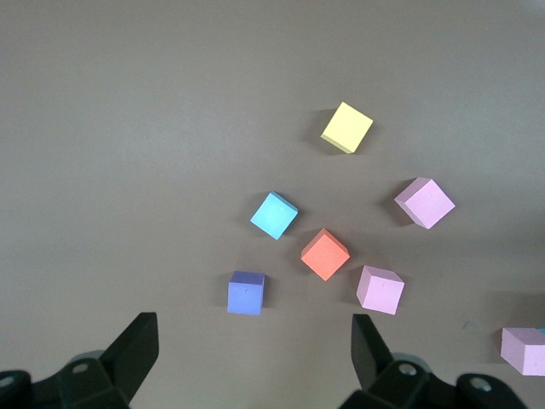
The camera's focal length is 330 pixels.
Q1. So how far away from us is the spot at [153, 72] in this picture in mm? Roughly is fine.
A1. 609 mm from the camera.

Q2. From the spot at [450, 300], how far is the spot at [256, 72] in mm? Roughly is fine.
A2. I'd say 568 mm.

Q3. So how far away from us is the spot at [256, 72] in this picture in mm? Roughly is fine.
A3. That's 599 mm.

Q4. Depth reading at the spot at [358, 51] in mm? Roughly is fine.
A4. Its depth is about 584 mm.

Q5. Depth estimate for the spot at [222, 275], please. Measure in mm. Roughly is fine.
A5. Depth: 657 mm.

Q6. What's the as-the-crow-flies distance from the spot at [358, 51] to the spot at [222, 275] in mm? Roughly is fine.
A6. Just about 489 mm.

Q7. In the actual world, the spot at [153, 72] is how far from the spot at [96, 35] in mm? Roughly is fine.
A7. approx 125 mm

